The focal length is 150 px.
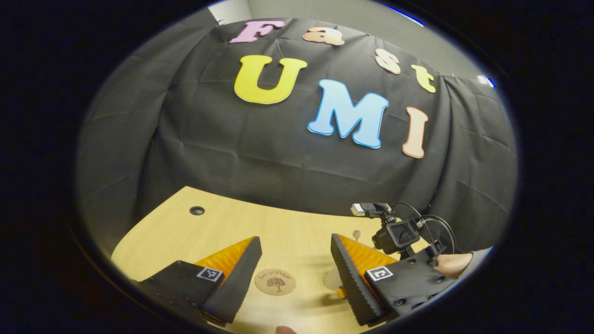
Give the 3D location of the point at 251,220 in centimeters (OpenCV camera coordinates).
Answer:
(-17.3, 21.5, 52.0)

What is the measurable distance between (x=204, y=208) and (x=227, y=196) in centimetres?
25.7

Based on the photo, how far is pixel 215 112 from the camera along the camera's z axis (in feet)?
2.08

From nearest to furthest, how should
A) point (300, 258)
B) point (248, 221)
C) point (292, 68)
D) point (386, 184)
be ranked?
1. point (300, 258)
2. point (248, 221)
3. point (292, 68)
4. point (386, 184)

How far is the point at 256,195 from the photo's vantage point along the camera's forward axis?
0.76 metres

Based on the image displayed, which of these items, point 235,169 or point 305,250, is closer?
point 305,250

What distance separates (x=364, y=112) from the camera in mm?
684

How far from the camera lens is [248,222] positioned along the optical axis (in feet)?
1.65

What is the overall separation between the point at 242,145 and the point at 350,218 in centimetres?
69.0

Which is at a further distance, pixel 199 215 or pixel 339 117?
pixel 339 117

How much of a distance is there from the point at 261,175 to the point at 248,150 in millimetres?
157

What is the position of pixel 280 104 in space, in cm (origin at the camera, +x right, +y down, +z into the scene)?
(-8.3, -36.8, 65.7)

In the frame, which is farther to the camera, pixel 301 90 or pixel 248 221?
pixel 301 90

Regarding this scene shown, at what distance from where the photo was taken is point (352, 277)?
66mm

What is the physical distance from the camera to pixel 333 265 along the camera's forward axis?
1.189ft

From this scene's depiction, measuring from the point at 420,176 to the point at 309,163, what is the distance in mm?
798

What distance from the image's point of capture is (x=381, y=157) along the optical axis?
734 mm

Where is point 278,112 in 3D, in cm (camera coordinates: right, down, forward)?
(-8.9, -32.2, 66.5)

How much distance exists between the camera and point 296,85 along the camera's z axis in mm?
637

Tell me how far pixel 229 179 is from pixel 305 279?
627mm

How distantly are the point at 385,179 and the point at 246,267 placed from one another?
2.879ft

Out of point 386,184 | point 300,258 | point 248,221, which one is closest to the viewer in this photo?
point 300,258

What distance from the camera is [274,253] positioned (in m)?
0.38
